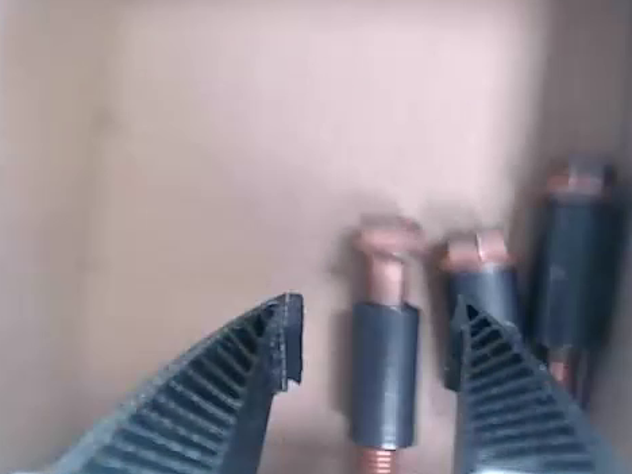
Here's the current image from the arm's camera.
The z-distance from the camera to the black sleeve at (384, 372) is 15.3 centimeters.
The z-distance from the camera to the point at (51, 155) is 16.7 centimeters.
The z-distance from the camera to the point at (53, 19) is 16.1 centimeters.
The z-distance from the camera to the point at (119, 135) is 18.5 centimeters.
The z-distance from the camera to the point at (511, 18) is 16.1 centimeters.
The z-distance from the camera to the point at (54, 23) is 16.2 centimeters.
